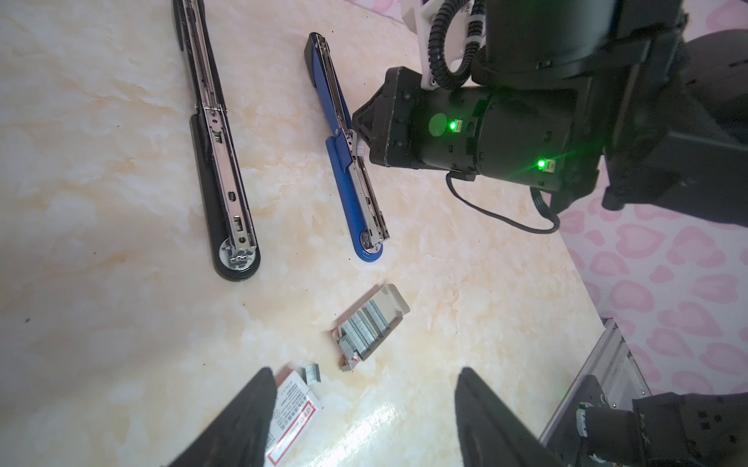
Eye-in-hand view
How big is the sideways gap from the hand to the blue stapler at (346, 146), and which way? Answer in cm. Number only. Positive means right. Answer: -1.7
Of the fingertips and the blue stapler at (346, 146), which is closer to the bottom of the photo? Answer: the fingertips
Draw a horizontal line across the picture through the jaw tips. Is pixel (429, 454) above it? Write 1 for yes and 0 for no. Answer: 0
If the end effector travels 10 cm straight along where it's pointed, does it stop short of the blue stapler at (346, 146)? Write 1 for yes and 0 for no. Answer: 1
